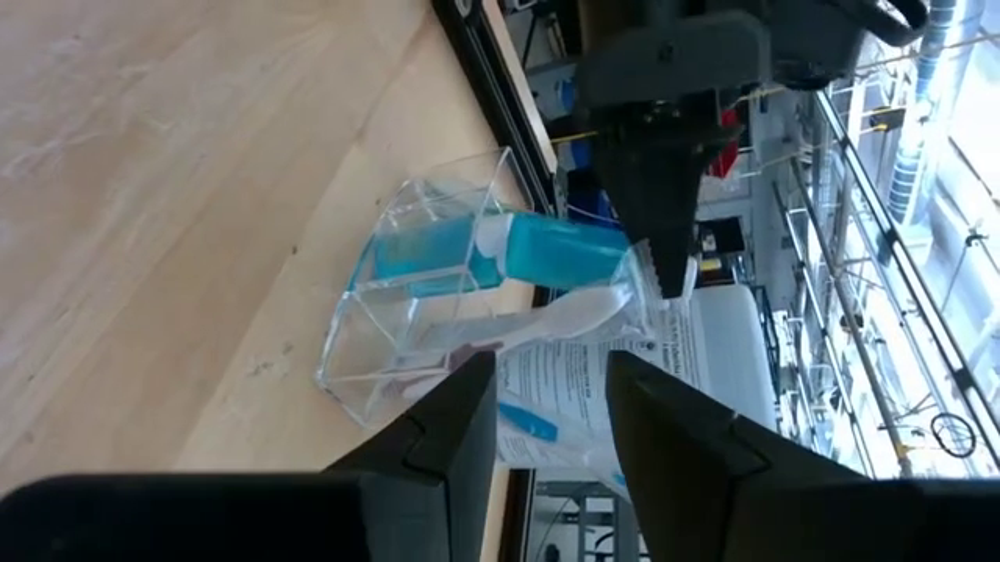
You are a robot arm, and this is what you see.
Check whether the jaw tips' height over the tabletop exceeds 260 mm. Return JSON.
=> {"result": false}
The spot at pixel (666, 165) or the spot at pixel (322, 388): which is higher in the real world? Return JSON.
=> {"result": "spot at pixel (666, 165)"}
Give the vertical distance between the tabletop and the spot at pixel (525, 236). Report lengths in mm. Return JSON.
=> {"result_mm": 107}
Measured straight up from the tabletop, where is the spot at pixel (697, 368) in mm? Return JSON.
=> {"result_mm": 178}
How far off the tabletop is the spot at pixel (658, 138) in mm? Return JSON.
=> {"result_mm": 180}
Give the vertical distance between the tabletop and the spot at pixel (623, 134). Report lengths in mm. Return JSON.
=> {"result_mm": 168}
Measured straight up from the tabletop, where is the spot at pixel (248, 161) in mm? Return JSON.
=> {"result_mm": 0}
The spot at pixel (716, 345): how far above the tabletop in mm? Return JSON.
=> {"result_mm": 189}
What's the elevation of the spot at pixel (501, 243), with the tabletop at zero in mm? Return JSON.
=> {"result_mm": 94}
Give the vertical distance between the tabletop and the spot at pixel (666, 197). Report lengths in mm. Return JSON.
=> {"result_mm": 178}
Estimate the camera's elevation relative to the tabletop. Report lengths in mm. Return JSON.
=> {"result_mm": 190}
